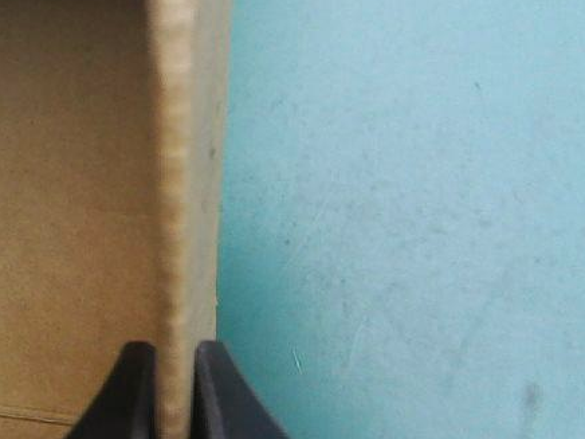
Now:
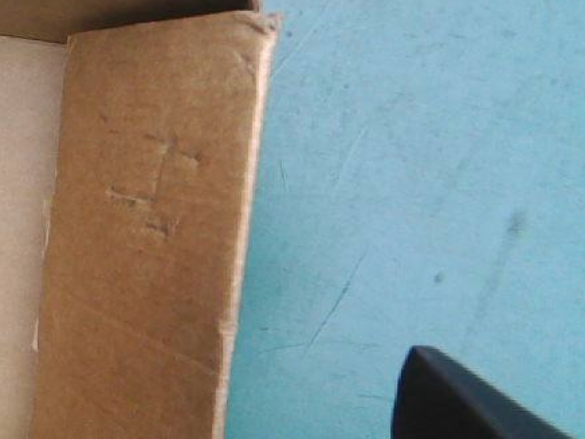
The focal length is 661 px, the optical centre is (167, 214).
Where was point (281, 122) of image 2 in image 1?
[290, 315]
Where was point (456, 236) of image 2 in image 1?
[473, 412]
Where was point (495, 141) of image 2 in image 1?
[492, 319]
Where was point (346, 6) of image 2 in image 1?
[334, 215]
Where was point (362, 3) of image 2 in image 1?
[347, 211]
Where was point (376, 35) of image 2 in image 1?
[363, 236]
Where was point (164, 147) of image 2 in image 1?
moved
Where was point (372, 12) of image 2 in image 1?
[357, 218]
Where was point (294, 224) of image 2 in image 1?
[314, 408]
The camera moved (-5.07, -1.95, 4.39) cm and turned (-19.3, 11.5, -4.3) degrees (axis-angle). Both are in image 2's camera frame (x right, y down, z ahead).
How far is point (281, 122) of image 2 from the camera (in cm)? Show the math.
In image 1: (290, 315)
Lens distortion: small
Corrected for the turn = (290, 315) rotated by (19.3, -11.5, 4.3) degrees = (156, 94)
Parallax in x = 156 - 281 = -125 px
Pixels from centre = 156 - 167 = -11 px
Depth = (focal length * move right - pixels from centre * move ahead) / parallax = (661 * (-5.07) - (-11) * 4.39) / (-125) = (-3351.27 - (-48.29)) / (-125) = -3302.98 / (-125) = 26.4 cm
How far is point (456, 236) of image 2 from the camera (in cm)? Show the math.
In image 1: (473, 412)
Lens distortion: small
Corrected for the turn = (473, 412) rotated by (19.3, -11.5, 4.3) degrees = (308, 193)
Parallax in x = 308 - 456 = -148 px
Pixels from centre = 308 - 167 = 141 px
Depth = (focal length * move right - pixels from centre * move ahead) / parallax = (661 * (-5.07) - 141 * 4.39) / (-148) = (-3351.27 - 618.99) / (-148) = -3970.26 / (-148) = 26.8 cm
